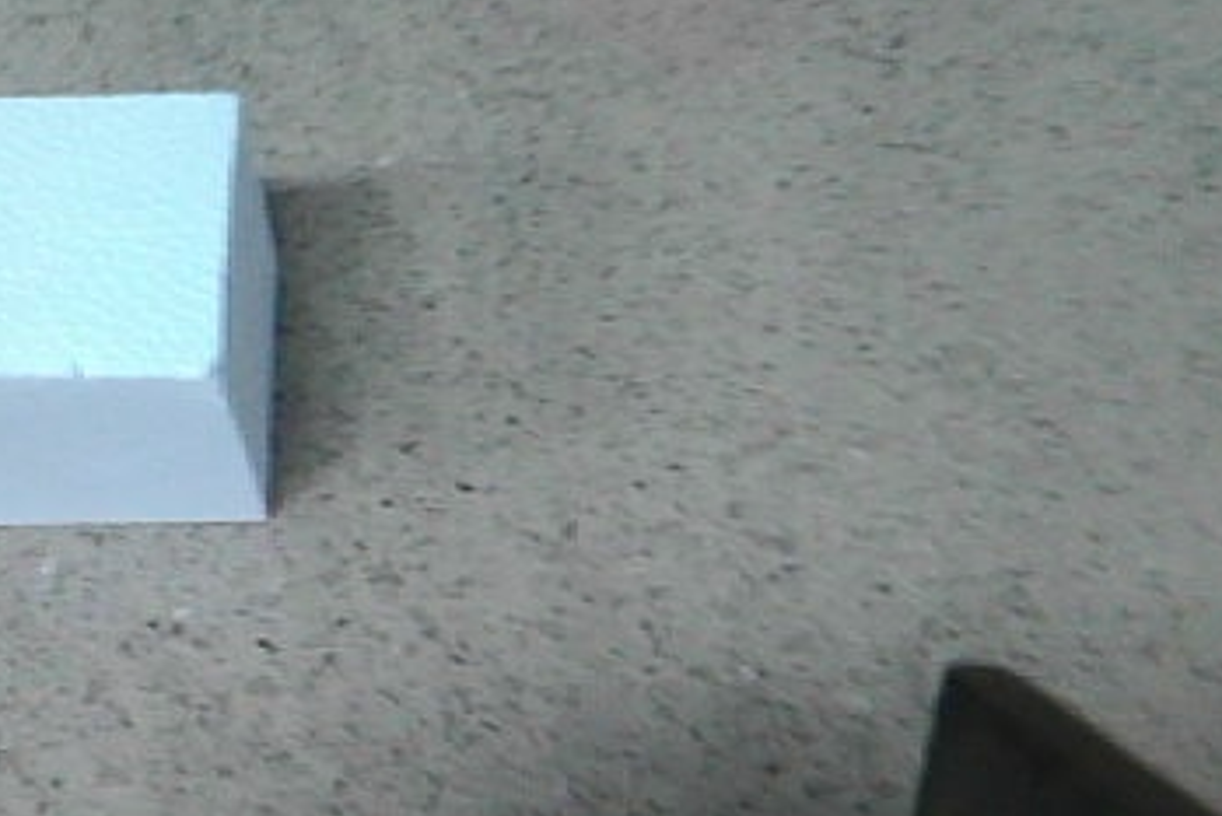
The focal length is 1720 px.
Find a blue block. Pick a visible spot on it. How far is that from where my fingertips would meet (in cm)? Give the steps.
Where the fingertips would meet: pixel (404, 810), depth: about 11.7 cm
Blue block: pixel (78, 327), depth: about 29.2 cm
Forward = object depth - fingertip depth = 29.2 - 11.7 = 17.5 cm
Right of the fingertips: about -5.1 cm
Down from the fingertips: about -3.4 cm
Total distance = sqrt(forward^2 + right^2 + down^2) = sqrt(17.5^2 + (-5.1)^2 + (-3.4)^2) = 18.5 cm
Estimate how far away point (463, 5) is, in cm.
39.9
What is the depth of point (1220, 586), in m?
0.32
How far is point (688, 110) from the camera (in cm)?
37.9
